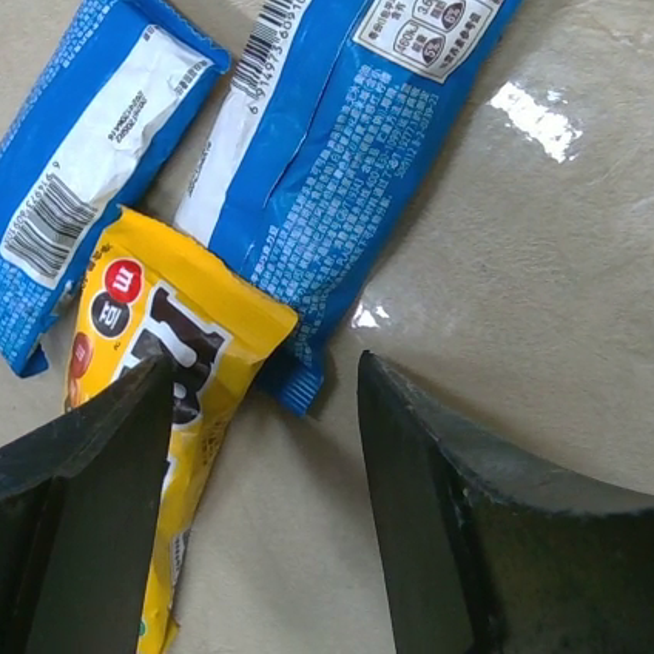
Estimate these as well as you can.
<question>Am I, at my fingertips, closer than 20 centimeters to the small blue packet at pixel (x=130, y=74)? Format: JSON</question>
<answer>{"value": true}</answer>
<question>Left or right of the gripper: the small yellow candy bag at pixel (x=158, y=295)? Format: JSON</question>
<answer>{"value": "left"}</answer>
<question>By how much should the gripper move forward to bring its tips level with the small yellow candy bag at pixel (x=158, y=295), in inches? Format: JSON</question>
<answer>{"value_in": 0.6}</answer>
